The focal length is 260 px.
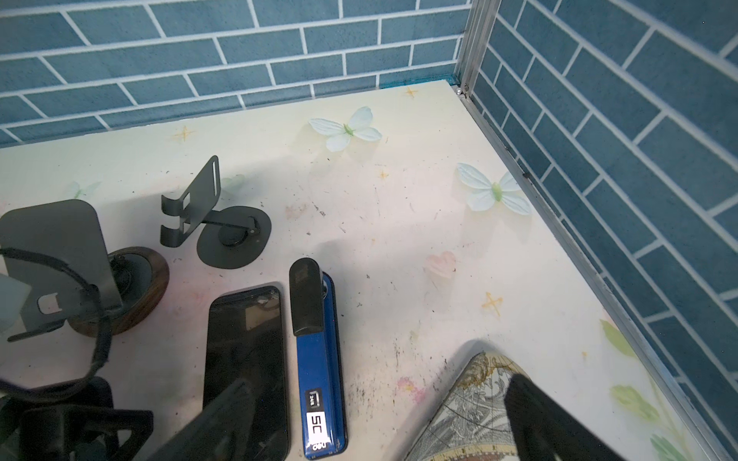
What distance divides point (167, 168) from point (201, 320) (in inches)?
9.14

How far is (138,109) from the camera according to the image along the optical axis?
426mm

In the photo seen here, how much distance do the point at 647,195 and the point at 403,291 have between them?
283 mm

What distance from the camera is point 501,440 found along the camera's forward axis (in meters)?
0.198

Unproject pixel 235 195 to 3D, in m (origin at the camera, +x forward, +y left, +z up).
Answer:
(0.351, 0.189, 0.057)

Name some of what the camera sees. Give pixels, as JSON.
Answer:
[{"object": "black stand", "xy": [215, 223]}]

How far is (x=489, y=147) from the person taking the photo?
41.0cm

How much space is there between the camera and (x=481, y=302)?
289 mm

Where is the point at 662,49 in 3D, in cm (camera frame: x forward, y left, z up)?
(24.7, -27.2, 17.1)

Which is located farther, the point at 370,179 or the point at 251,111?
the point at 251,111

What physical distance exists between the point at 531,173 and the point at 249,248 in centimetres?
45.0

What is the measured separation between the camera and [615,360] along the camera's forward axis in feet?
0.869

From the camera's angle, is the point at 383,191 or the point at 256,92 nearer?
the point at 383,191

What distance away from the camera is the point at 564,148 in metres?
0.369

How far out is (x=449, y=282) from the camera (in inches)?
11.80

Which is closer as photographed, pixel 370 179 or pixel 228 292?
pixel 228 292

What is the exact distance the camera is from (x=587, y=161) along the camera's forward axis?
34.0cm

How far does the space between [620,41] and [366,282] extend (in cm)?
36.5
